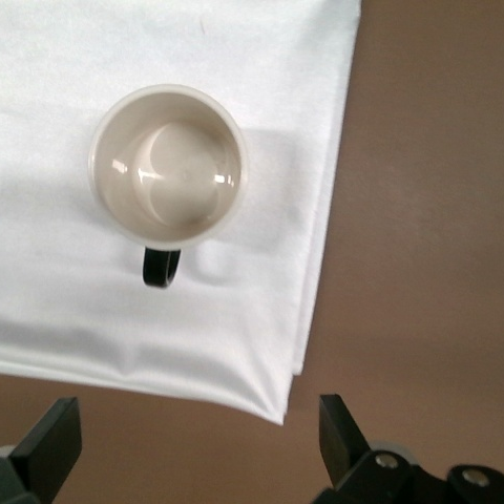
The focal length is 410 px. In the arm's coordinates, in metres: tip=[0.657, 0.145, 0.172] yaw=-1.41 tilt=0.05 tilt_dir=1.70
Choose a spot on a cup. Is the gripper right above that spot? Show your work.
Cup: at (167, 152)
Going straight down, the gripper lands at: (221, 304)
Offset right in the image ≈ -0.041 m
Offset up in the image ≈ 0.121 m
Image right, in the arm's axes = (cos(yaw), sin(yaw)) = (cos(-1.41), sin(-1.41)) = (0.160, -0.987)
Image up, in the arm's axes = (-sin(yaw), cos(yaw)) = (0.987, 0.160)
Move = offset right * image right + offset up * image up = -0.041 * (0.160, -0.987) + 0.121 * (0.987, 0.160) = (0.113, 0.060) m
Goal = tip + move = (0.657, 0.145) + (0.113, 0.060) = (0.770, 0.205) m
Distance to move = sqrt(0.113^2 + 0.060^2) = 0.128 m
Lined up (within 0.02 m)? 0.128 >= 0.02, so no
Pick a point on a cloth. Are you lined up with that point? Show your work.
Cloth: at (16, 277)
Going straight down, the gripper lands at: (221, 304)
Offset right in the image ≈ -0.167 m
Offset up in the image ≈ 0.023 m
Image right, in the arm's axes = (cos(yaw), sin(yaw)) = (cos(-1.41), sin(-1.41)) = (0.160, -0.987)
Image up, in the arm's axes = (-sin(yaw), cos(yaw)) = (0.987, 0.160)
Move = offset right * image right + offset up * image up = -0.167 * (0.160, -0.987) + 0.023 * (0.987, 0.160) = (-0.004, 0.169) m
Goal = tip + move = (0.657, 0.145) + (-0.004, 0.169) = (0.653, 0.314) m
Distance to move = sqrt((-0.004)^2 + 0.169^2) = 0.169 m
Lined up (within 0.02 m)? 0.169 >= 0.02, so no
